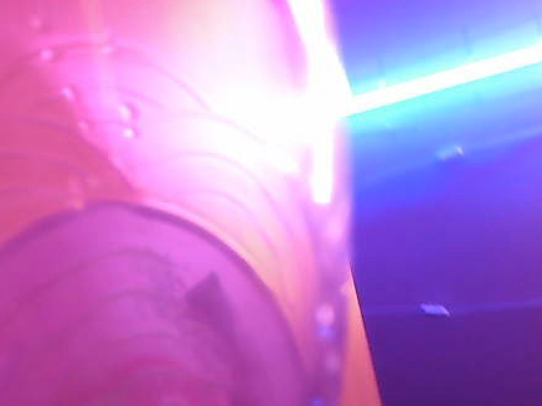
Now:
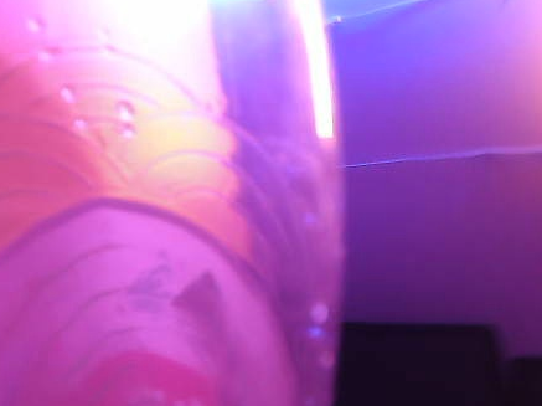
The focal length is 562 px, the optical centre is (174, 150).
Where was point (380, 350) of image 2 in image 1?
out of view
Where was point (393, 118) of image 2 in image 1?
[531, 256]
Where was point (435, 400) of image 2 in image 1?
out of view
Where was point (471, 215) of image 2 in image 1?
out of view
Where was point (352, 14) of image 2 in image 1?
[469, 145]
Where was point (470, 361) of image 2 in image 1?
out of view
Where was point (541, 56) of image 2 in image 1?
out of view
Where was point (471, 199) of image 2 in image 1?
out of view
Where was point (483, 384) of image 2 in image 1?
out of view
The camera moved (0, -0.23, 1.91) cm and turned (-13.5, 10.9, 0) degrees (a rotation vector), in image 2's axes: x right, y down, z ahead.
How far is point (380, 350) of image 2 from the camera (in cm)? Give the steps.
Match in image 1: out of view, so can't triangulate
Depth by eye ≈ 139.7 cm
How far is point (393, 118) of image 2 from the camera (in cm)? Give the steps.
Match in image 1: (531, 256)
Lens distortion: small
With the camera's turn undone = (531, 256) rotated by (13.5, -10.9, 0) degrees = (391, 118)
Shift in x = 391 - 393 = -2 px, too small to triangulate
Depth by eye ≈ 154.2 cm
